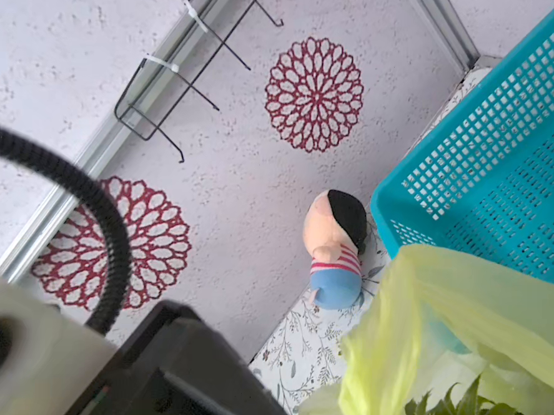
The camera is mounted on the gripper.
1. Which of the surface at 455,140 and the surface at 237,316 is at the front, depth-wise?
the surface at 455,140
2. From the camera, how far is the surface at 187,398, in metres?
approx. 0.146 m
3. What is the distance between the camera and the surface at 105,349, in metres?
approx. 0.146 m
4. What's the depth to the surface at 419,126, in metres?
approx. 0.761 m
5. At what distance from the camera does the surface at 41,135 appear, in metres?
approx. 0.614 m
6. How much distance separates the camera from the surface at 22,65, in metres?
approx. 0.582 m
